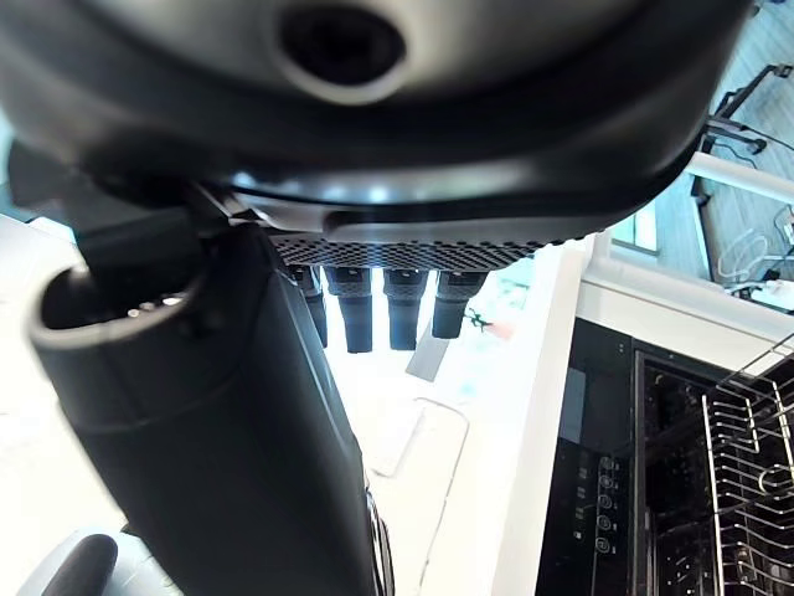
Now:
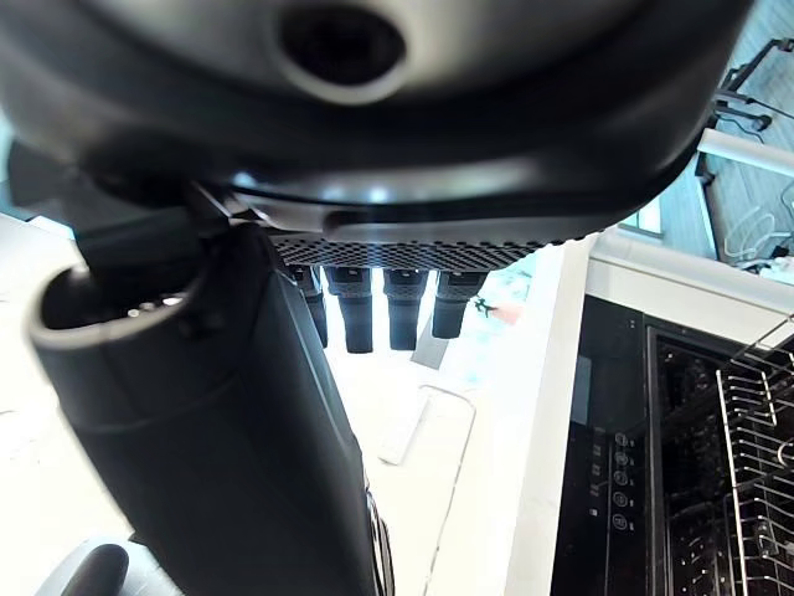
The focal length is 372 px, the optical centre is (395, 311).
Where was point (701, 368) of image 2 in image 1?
[689, 390]
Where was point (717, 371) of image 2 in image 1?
[703, 397]
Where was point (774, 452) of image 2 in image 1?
[755, 479]
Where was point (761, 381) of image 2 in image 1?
[745, 408]
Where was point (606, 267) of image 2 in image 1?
[597, 290]
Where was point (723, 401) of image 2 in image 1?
[708, 427]
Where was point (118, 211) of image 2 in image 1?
on the gripper
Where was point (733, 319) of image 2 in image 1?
[721, 346]
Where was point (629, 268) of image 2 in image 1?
[620, 292]
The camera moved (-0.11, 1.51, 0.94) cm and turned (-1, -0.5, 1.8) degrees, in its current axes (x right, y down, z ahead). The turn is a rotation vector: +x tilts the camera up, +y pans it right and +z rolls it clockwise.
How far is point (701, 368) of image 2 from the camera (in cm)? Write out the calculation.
In image 1: (689, 390)
Lens distortion: small
With the camera's turn undone = (689, 390) rotated by (1, 0.5, -1.8) degrees = (696, 374)
Parallax in y = 374 - 368 = 6 px, too small to triangulate
Estimated depth ~ 51.0 cm
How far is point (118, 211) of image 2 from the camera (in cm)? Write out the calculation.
In image 1: it moves with the camera, so can't triangulate
Estimated depth ~ 4.6 cm
